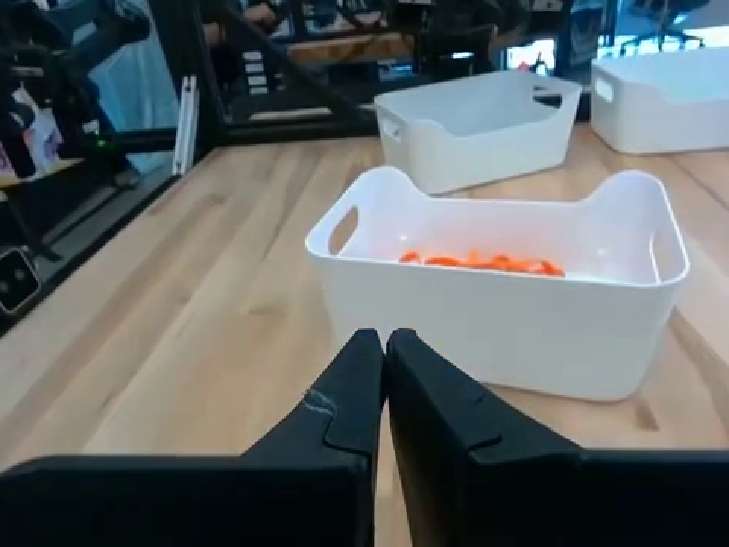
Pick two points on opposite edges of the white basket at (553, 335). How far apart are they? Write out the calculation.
Real size ≈ 17.1 cm
Edge pixels: (322, 280), (678, 287)
Size in pixels = √((678 − 322)² + (287 − 280)²) = 356 px
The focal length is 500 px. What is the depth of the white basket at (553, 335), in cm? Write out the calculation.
Depth = focal length × real size / size in pixels = 500 × 17.1 / 356 = 24.0 cm
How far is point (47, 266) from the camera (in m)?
0.471
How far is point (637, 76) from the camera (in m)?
0.618
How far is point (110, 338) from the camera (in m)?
0.370
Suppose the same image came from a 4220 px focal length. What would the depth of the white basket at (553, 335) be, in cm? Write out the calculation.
Depth = focal length × real size / size in pixels = 4220 × 17.1 / 356 = 202.7 cm
